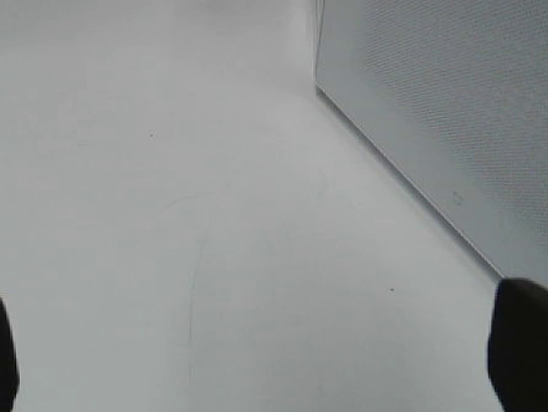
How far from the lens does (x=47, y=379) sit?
0.37 metres

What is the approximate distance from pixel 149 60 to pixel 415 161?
10.59 inches

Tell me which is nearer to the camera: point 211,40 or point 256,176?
point 256,176

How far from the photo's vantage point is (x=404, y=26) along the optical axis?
16.03 inches

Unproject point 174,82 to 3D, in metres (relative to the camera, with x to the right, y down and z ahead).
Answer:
(-0.090, -0.112, 0.552)

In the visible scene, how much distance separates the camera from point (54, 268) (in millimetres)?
421

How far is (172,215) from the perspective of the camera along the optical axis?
0.45 meters

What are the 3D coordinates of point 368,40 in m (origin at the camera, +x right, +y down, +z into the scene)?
(0.068, -0.120, 0.448)

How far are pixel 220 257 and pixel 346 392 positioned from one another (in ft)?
0.41

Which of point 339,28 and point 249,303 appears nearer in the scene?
point 249,303

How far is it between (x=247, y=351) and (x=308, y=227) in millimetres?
109

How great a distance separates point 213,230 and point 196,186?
4.6cm

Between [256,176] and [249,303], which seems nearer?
[249,303]

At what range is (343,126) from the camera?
523 mm

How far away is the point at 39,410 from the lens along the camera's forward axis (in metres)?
0.36

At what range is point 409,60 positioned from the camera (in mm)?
416

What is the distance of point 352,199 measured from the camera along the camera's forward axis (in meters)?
0.47

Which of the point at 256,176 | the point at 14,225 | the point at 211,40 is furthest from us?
the point at 211,40

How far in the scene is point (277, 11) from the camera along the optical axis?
0.63m

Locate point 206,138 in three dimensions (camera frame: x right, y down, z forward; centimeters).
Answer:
(-5.6, -5.6, 50.7)

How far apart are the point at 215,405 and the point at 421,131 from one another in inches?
9.09

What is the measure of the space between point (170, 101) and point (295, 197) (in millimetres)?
152

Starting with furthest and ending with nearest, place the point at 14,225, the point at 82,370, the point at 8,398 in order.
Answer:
1. the point at 14,225
2. the point at 82,370
3. the point at 8,398
